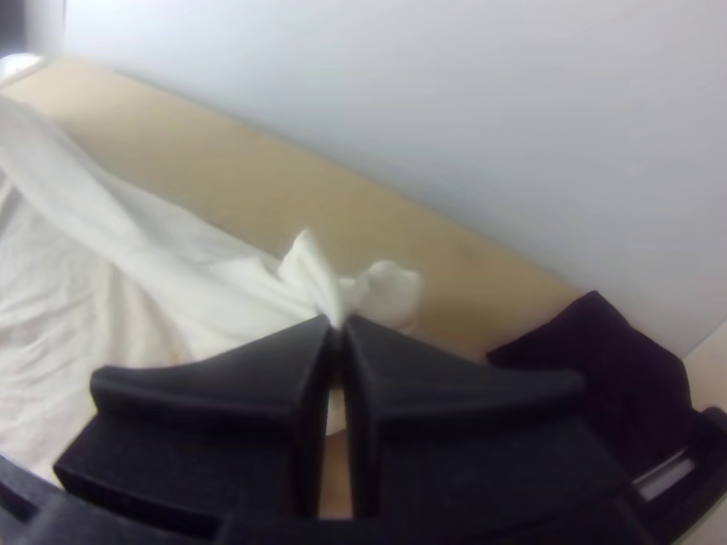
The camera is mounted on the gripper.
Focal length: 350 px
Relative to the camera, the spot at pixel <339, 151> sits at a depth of 50.0 cm.
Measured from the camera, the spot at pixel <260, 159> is 37.0 cm away.
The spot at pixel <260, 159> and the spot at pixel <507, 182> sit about 32.5 cm from each other.
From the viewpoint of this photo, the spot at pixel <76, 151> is 27.8 cm away.
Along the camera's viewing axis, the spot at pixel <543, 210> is 44.2 cm out.
